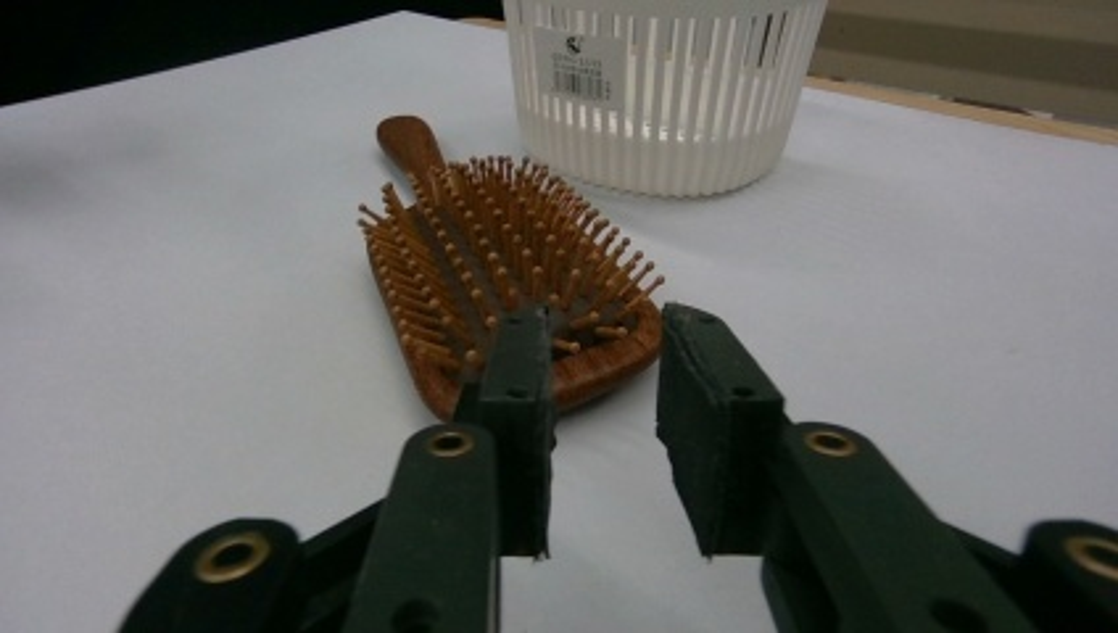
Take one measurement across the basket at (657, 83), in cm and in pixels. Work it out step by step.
True span ≈ 13.7 cm
Edges: (515, 97), (797, 97)
Span in the image = 797 − 515 = 282 px
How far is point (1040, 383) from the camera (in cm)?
18.1
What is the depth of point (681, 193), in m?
0.275
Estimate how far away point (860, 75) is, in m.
1.307
